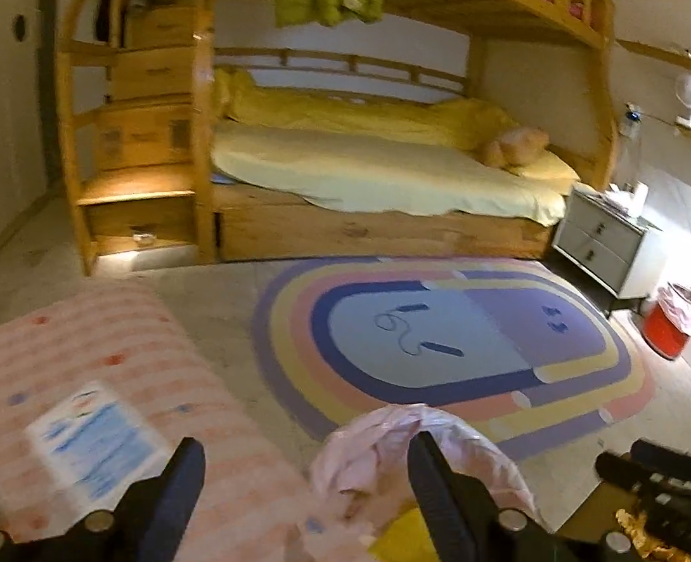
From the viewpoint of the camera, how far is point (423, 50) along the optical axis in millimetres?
2465

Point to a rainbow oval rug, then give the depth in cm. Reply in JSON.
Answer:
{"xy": [447, 352], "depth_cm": 104.8}

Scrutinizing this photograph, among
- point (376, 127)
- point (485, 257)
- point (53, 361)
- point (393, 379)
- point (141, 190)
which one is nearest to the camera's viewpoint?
point (53, 361)

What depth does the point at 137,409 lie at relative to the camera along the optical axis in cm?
25.1

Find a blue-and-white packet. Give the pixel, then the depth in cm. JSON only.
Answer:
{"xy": [98, 441], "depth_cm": 18.2}

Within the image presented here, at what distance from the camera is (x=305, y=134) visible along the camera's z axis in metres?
1.705

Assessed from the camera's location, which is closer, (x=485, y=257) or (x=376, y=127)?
(x=485, y=257)

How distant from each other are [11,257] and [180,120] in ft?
3.132

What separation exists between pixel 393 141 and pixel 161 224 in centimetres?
129.9

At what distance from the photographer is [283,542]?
0.187 meters

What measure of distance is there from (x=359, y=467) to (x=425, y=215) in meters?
1.142

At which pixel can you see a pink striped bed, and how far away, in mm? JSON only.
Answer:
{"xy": [155, 365], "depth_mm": 297}

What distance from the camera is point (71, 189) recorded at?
40.33 inches

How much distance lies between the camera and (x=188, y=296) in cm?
112.2

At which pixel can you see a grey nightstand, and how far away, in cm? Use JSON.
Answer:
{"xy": [599, 238], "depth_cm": 143.1}

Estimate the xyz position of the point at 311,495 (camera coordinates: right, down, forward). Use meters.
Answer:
(-0.021, 0.147, 0.240)

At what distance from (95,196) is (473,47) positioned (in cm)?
275.8

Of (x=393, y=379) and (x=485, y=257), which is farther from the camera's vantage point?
(x=485, y=257)

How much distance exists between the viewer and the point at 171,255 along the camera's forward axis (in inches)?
52.30

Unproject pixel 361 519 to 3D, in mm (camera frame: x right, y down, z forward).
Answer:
(29, 327, 469)

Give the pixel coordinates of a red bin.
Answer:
(669, 327)

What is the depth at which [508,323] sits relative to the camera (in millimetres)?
1230

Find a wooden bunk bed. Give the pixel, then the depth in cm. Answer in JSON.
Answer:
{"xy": [371, 175], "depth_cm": 131.1}
